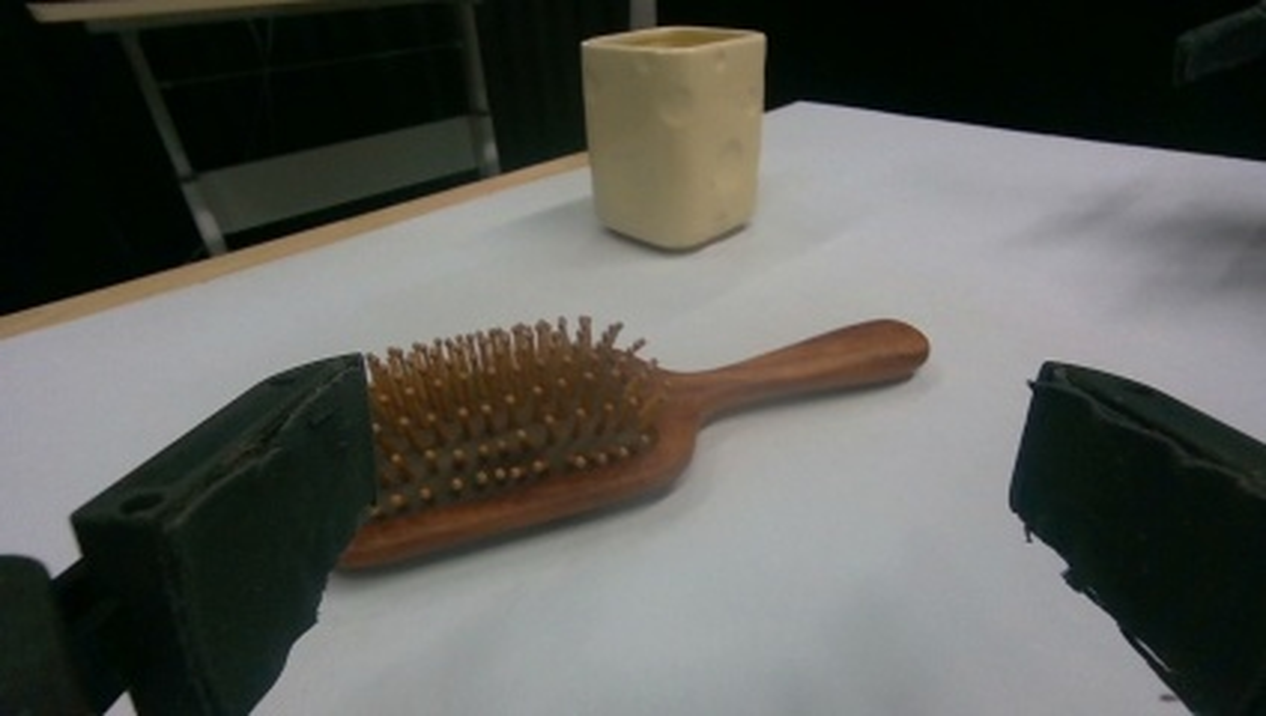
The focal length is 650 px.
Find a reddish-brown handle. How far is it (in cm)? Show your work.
Position in the image: (867, 353)
Opposite edges: (794, 343), (804, 393)
Apparent size = √((804 - 794)² + (393 - 343)²) = 51 px
Physical size ≈ 2.1 cm
Distance from the camera = focal length × physical size / apparent size = 650 × 2.1 / 51 = 26.8 cm
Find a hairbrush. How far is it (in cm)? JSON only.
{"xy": [538, 425], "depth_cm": 20.8}
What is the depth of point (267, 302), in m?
0.357
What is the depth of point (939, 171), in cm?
48.5
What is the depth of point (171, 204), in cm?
146.3
